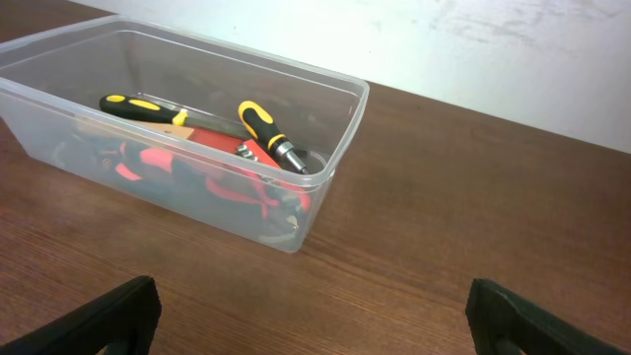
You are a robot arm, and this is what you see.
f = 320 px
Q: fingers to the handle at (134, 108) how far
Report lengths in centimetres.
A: 36.4
